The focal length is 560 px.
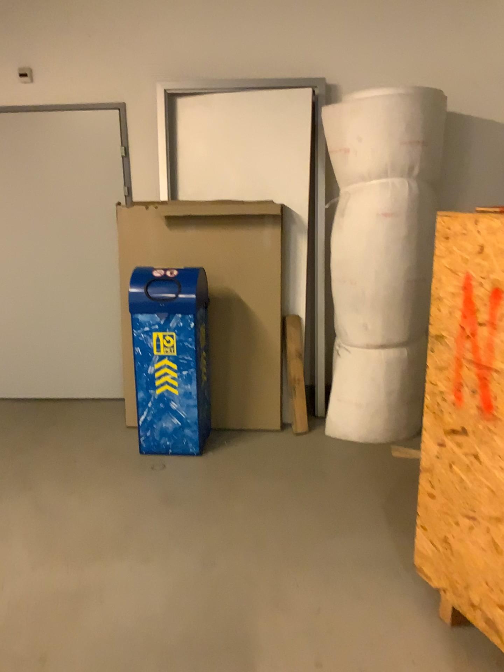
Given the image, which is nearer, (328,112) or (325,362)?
(328,112)

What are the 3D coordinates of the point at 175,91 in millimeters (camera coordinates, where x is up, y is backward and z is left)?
(1511, -3574, 479)

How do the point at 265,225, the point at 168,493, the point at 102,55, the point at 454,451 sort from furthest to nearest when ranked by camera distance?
1. the point at 102,55
2. the point at 265,225
3. the point at 168,493
4. the point at 454,451

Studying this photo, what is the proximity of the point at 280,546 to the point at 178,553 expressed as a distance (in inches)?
17.3

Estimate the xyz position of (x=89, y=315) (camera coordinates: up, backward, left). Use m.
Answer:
(0.10, -3.98, 1.15)

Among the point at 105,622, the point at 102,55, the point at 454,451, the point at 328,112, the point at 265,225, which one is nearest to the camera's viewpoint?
the point at 454,451

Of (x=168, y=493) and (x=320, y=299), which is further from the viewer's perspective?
(x=320, y=299)

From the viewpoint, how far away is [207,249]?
3.44 m

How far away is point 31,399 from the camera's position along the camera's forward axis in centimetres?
416

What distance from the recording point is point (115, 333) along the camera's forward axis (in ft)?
13.1

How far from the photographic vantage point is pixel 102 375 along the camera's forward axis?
4.09 metres

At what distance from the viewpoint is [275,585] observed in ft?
7.13

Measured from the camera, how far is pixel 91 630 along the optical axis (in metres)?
1.96

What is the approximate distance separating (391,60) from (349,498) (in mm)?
2639

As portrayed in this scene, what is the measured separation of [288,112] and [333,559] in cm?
252

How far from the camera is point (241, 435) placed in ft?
11.5

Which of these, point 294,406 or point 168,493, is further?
point 294,406

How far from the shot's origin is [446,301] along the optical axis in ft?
5.91

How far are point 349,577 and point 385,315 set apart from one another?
4.91 ft

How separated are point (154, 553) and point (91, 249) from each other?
2.23 m

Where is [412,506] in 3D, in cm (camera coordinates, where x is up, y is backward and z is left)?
(-86, -269, -78)

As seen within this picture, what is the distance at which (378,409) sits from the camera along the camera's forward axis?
3340 millimetres

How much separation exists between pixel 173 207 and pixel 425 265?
1.54 metres
